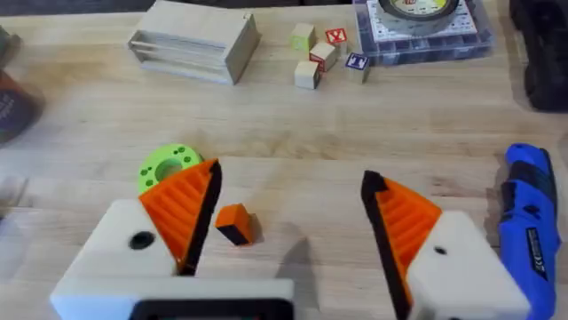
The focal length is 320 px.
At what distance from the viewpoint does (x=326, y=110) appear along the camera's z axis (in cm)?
47.6

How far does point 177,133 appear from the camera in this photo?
0.487m

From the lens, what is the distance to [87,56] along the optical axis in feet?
1.959

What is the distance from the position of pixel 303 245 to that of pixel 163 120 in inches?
11.42

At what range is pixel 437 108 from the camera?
0.455 m

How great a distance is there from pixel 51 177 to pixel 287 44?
1.368 feet

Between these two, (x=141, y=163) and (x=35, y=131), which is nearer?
(x=141, y=163)

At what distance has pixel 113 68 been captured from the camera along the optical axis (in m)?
0.573

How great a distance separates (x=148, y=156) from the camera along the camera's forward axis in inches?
18.67

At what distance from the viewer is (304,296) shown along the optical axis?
1.181 feet

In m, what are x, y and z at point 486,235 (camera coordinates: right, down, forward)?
(0.226, 0.091, 0.368)

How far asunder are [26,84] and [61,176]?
234mm

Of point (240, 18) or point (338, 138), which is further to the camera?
point (240, 18)

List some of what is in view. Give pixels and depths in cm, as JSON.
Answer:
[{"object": "blue screwdriver", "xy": [525, 218], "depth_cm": 33.5}]

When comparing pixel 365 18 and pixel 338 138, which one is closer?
pixel 338 138

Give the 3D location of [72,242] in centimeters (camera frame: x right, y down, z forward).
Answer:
(-28.1, 11.4, 42.3)

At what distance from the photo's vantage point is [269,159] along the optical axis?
447 mm

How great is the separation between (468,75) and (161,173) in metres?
0.462
